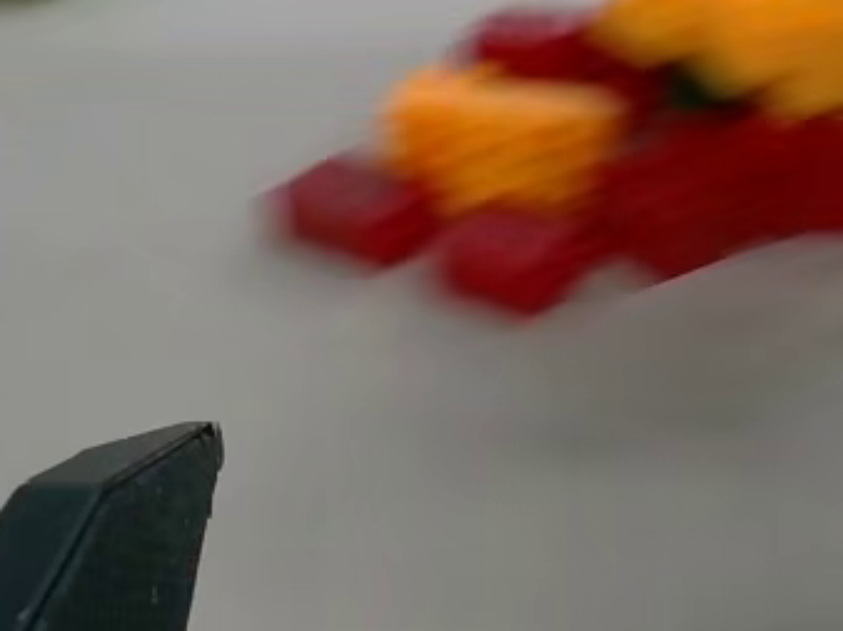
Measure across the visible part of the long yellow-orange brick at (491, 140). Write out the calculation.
Real size: about 6.7 cm
Opposite edges: (385, 140), (617, 140)
Apparent size = 617 - 385 = 232 px
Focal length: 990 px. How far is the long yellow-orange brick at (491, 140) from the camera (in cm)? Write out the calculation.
Distance = focal length * real size / apparent size = 990 * 6.7 / 232 = 28.6 cm
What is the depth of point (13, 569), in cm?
6.6
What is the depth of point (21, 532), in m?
0.070
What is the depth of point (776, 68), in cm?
24.6
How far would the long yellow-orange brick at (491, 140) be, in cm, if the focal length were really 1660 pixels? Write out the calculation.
Distance = focal length * real size / apparent size = 1660 * 6.7 / 232 = 47.9 cm
